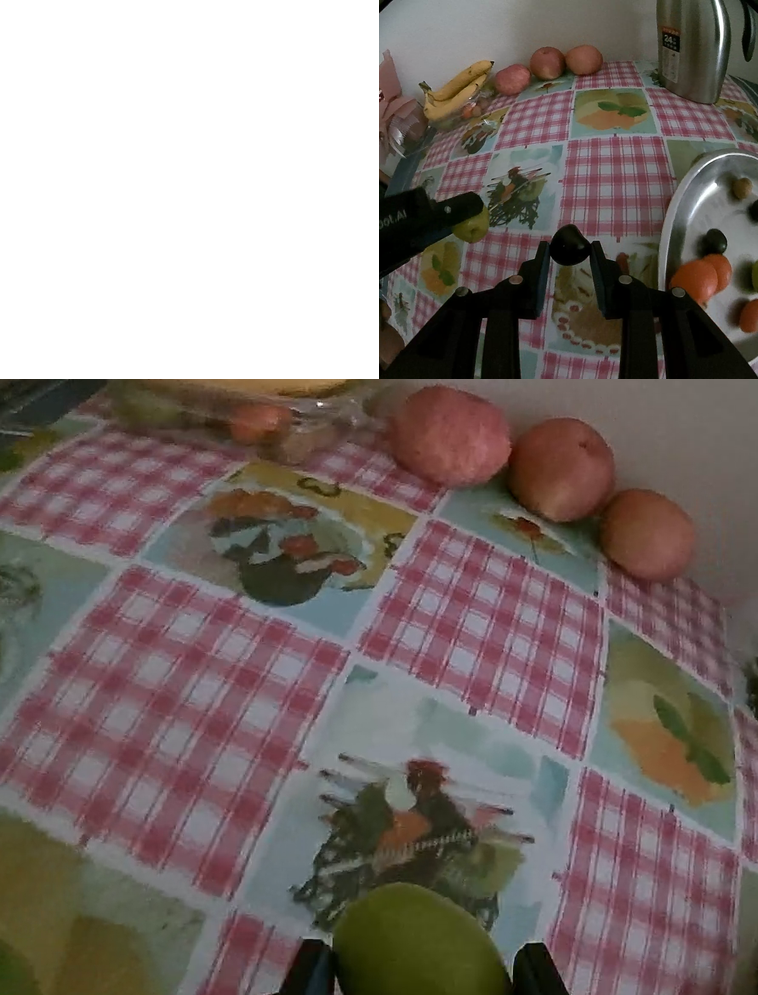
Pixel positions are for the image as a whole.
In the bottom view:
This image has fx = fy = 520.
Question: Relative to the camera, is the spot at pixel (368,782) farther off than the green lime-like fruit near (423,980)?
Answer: Yep

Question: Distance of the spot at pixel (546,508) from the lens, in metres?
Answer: ~0.34 m

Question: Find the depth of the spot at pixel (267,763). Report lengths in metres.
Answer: ~0.20 m

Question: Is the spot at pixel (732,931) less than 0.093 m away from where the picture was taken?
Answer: Nope

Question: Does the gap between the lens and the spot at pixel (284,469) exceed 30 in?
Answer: Nope

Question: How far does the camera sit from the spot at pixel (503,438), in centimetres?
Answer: ~31 cm

